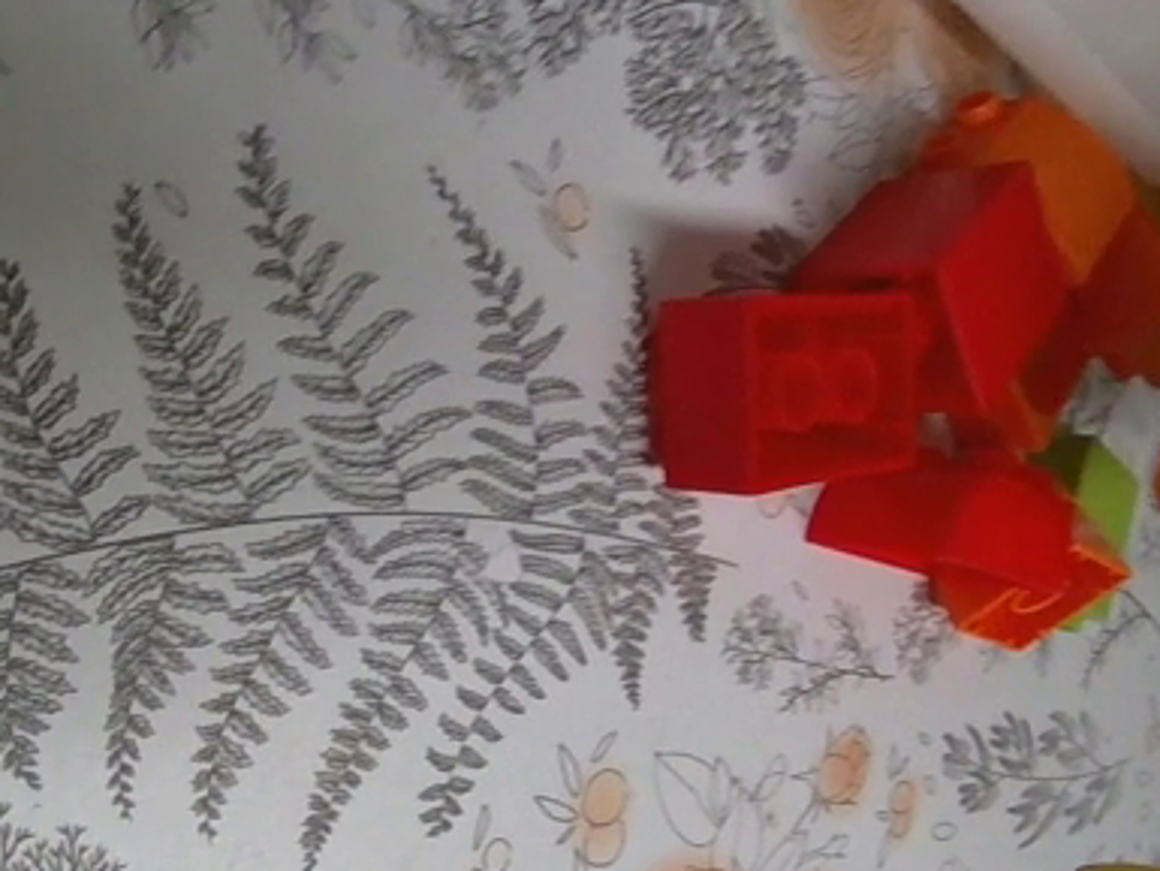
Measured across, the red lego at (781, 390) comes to 3.1 cm.
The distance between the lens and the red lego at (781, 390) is 19.4 cm.
